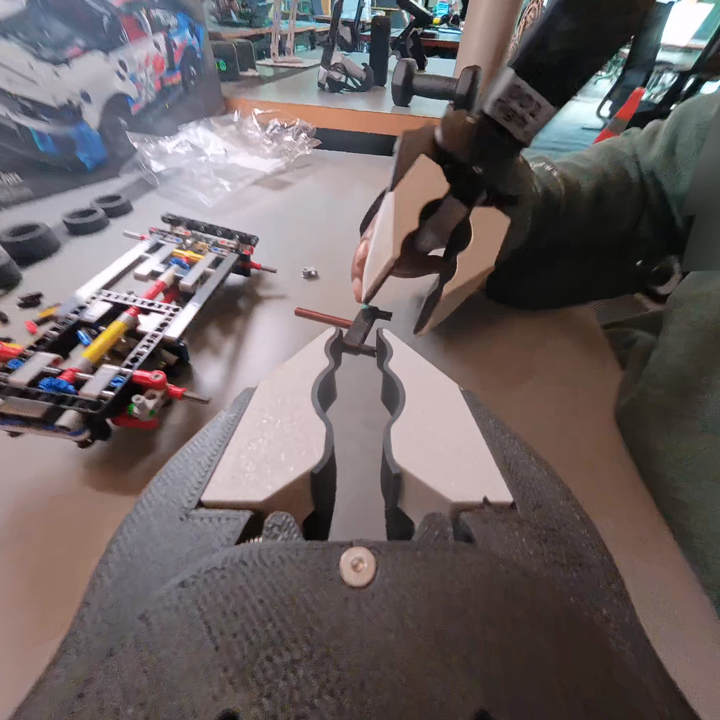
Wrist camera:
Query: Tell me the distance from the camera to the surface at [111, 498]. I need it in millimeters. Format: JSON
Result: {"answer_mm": 171}
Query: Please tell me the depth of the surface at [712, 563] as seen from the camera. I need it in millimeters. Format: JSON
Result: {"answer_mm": 150}
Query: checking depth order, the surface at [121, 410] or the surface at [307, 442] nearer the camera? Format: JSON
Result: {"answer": "surface at [307, 442]"}
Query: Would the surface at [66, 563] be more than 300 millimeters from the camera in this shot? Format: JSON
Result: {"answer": false}
